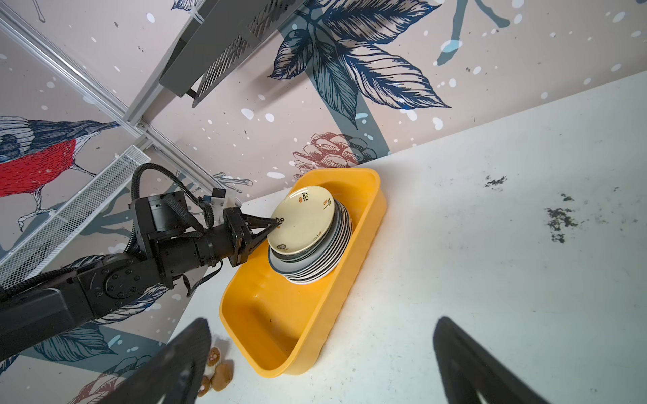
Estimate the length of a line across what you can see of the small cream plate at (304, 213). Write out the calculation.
Real span ≈ 15.4 cm
Edges: (272, 248), (329, 192)
Apparent span = √((329 − 272)² + (248 − 192)²) = 80 px
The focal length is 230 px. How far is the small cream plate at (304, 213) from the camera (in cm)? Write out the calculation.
Depth = focal length × real span / apparent span = 230 × 15.4 / 80 = 44.3 cm
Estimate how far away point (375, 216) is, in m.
0.39
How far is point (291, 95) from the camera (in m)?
0.52
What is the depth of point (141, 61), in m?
0.55
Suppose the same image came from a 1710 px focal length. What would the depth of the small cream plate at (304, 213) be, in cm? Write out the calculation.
Depth = focal length × real span / apparent span = 1710 × 15.4 / 80 = 329.2 cm
